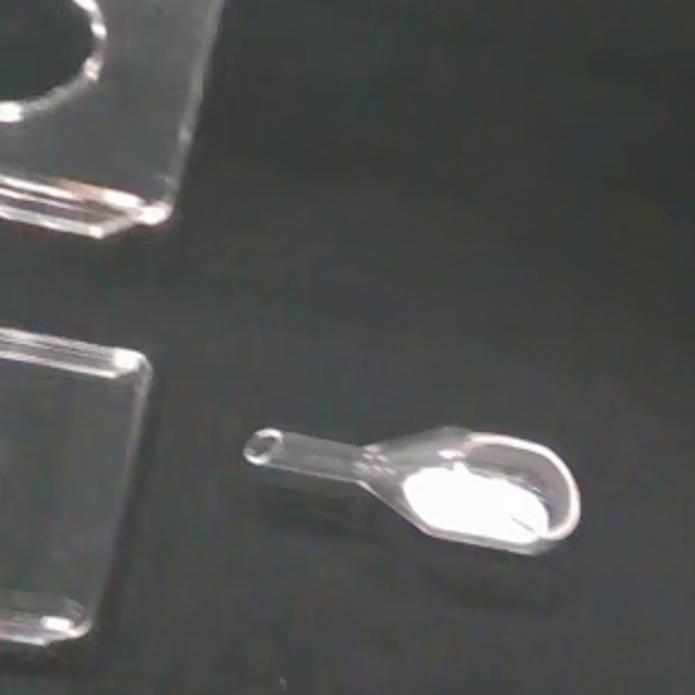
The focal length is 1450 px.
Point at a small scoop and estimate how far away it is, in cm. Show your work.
Position in the image: (462, 490)
Edge pixels: (244, 448), (578, 507)
Apparent size = sqrt((578 - 244)^2 + (507 - 448)^2) = 339 px
Physical size: about 11.0 cm
Distance from the camera = focal length * physical size / apparent size = 1450 * 11.0 / 339 = 47.1 cm
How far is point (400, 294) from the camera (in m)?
0.516
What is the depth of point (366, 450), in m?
0.468
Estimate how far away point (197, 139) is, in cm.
52.7
